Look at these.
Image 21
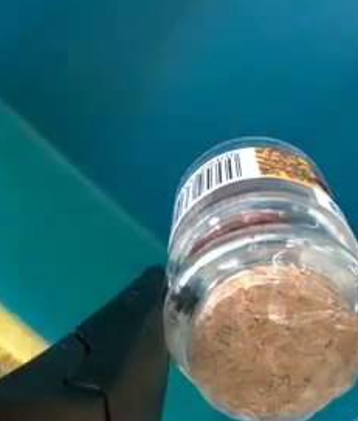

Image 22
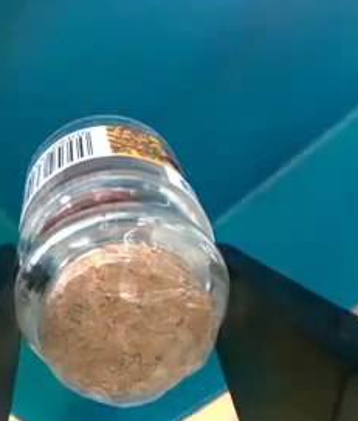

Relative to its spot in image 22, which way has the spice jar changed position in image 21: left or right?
right
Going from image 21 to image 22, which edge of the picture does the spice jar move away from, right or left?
right
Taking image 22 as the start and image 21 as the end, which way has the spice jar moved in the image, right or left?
right
